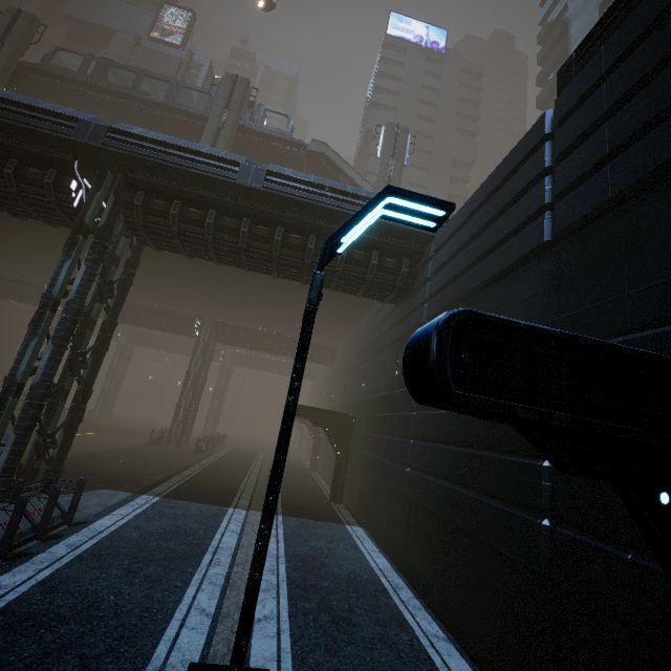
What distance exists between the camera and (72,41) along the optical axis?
153ft

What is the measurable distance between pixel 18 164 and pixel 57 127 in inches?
76.8

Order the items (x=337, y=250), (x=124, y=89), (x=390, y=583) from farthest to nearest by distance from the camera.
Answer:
(x=124, y=89), (x=390, y=583), (x=337, y=250)

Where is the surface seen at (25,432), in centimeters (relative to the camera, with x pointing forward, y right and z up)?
(1077, -994, -311)

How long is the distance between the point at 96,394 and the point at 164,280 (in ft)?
174

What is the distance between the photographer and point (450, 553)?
8180mm

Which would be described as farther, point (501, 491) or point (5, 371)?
point (5, 371)

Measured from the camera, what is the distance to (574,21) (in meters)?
30.8

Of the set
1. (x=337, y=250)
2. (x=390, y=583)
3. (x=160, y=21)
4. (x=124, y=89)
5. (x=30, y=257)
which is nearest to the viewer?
(x=337, y=250)

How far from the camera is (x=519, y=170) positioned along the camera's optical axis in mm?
8414

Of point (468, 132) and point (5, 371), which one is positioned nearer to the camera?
point (5, 371)

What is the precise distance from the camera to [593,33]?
7.39 meters

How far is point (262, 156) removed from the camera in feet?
99.7

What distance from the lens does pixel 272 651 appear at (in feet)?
19.4

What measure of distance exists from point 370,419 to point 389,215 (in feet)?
49.4

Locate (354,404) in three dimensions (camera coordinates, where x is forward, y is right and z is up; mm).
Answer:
(20984, 1213, -4295)

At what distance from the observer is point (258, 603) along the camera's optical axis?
24.3ft

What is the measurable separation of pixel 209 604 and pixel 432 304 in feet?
34.2

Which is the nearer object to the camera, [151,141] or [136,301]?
[151,141]

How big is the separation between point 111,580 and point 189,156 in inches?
531

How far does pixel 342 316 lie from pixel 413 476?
51.4 feet

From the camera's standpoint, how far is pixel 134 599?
6.70 metres

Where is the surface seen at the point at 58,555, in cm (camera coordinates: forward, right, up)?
(783, -647, -513)
